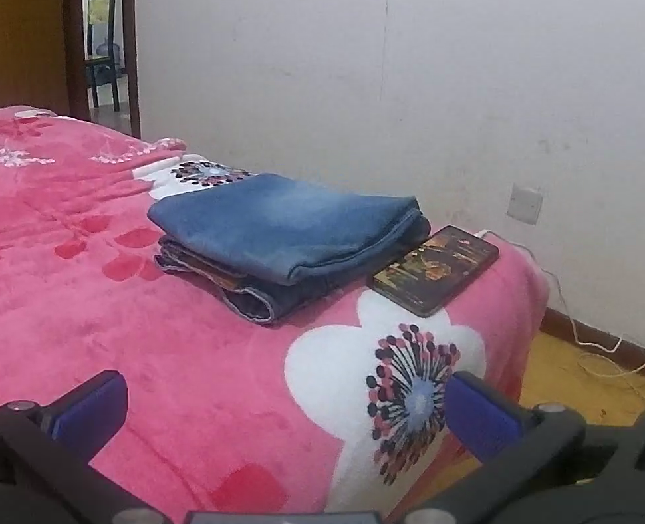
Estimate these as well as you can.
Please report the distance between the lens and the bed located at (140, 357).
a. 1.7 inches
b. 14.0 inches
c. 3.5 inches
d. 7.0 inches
b.

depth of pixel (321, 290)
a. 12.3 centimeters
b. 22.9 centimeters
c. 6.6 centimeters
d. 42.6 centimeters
d.

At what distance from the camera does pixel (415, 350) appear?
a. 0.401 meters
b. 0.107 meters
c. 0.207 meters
a.

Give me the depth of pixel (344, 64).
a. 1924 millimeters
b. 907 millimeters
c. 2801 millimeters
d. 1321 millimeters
d.

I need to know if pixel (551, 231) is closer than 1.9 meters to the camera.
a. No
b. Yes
b.

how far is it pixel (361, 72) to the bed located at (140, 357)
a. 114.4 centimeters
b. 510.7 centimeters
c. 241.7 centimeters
a.

